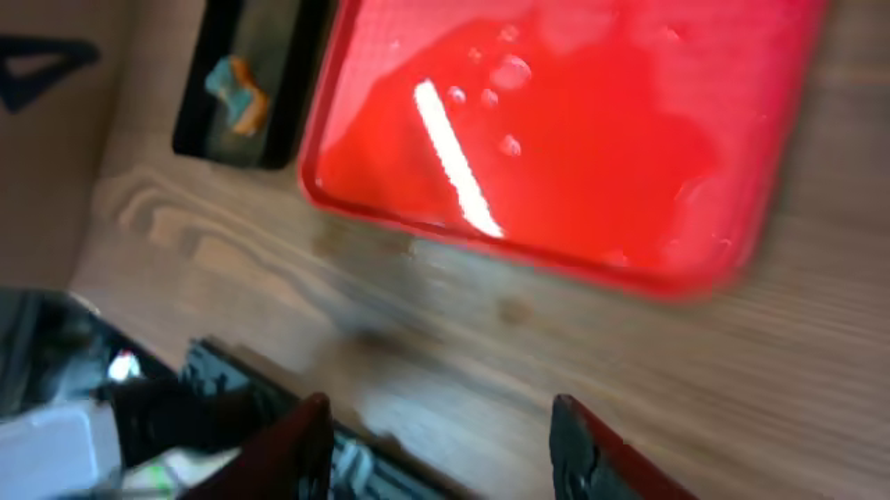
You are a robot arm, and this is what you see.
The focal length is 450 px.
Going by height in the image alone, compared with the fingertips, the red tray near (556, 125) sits higher.
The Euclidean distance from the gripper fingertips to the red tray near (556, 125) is 12.2 inches.
